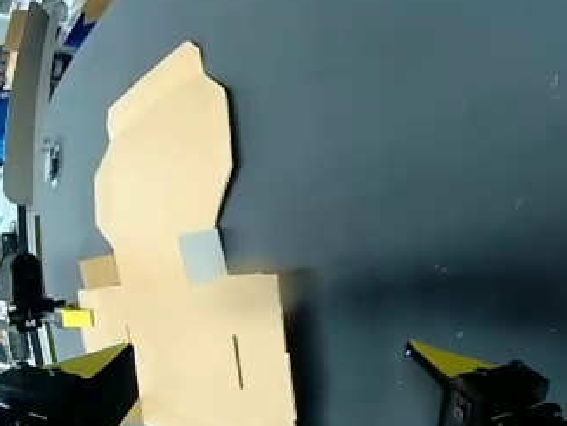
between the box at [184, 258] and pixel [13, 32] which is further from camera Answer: Pixel [13, 32] is the more distant one.
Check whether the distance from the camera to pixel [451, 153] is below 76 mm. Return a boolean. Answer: False
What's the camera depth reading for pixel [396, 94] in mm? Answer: Estimated at 186 mm.
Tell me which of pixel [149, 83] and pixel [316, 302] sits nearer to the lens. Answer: I'd say pixel [316, 302].
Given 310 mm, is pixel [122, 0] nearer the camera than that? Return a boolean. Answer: False
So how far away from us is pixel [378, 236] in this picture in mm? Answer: 193 mm.
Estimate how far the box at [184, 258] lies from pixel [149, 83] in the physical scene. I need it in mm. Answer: Just about 227 mm.
